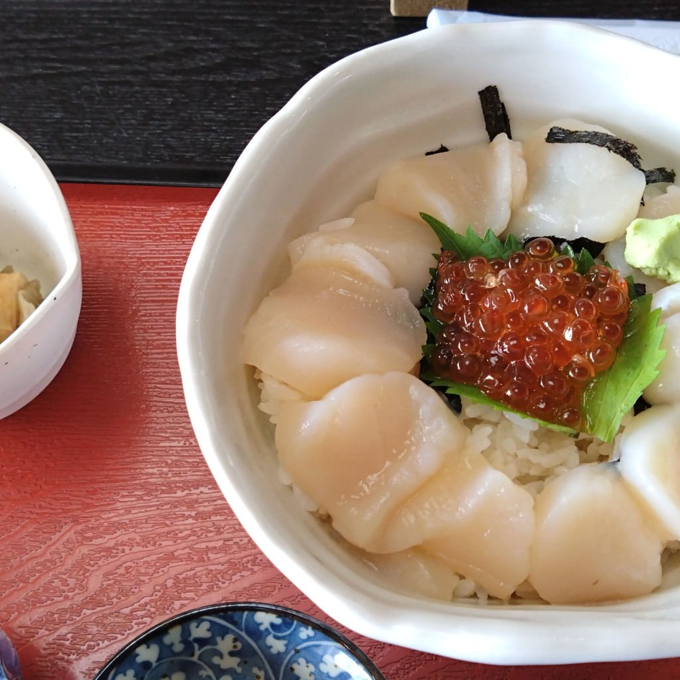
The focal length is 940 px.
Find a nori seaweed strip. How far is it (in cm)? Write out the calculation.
Position in the image: (596, 141)
Opposite edges: (548, 130), (639, 154)
Apparent size = √((639 − 548)² + (154 − 130)²) = 94 px
Actual size ≈ 2.7 cm
Distance from the camera = focal length × actual size ÷ apparent size = 940 × 2.7 ÷ 94 = 27.0 cm
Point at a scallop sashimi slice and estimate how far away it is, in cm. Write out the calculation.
Position in the image: (367, 450)
Opposite edges: (298, 485), (447, 406)
Apparent size = √((447 − 298)² + (485 − 406)²) = 169 px
Actual size ≈ 4.2 cm
Distance from the camera = focal length × actual size ÷ apparent size = 940 × 4.2 ÷ 169 = 23.4 cm
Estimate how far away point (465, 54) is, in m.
0.27
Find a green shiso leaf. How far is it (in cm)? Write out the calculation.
Position in the image: (488, 401)
Opposite edges: (422, 375), (576, 433)
Apparent size = √((576 − 422)² + (433 − 375)²) = 165 px
Actual size ≈ 4.3 cm
Distance from the camera = focal length × actual size ÷ apparent size = 940 × 4.3 ÷ 165 = 24.5 cm
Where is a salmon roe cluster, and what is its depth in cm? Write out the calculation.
Position in the image: (528, 328)
Opposite edges: (433, 310), (619, 344)
Apparent size = √((619 − 433)² + (344 − 310)²) = 189 px
Actual size ≈ 4.9 cm
Distance from the camera = focal length × actual size ÷ apparent size = 940 × 4.9 ÷ 189 = 24.4 cm
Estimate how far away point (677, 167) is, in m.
0.28
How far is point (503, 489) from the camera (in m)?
0.23
